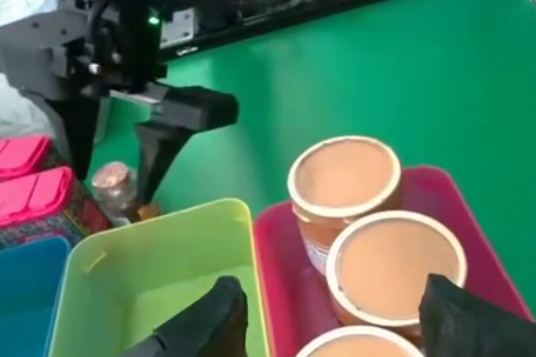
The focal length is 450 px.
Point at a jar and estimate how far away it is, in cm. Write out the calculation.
Location: (343, 181)
Edges: (299, 225), (386, 146)
Span in the image = sqrt((386 - 299)^2 + (225 - 146)^2) = 118 px
Physical span ≈ 7.2 cm
Distance from the camera = focal length * physical span / span in the image = 450 * 7.2 / 118 = 27.5 cm
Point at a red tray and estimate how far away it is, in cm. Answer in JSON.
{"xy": [301, 316], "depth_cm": 31.5}
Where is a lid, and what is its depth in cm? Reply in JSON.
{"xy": [28, 197], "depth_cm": 30.3}
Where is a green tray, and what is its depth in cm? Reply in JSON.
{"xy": [143, 266], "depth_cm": 33.8}
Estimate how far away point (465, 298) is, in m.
0.090
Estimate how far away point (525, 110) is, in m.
0.398
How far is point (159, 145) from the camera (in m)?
0.290
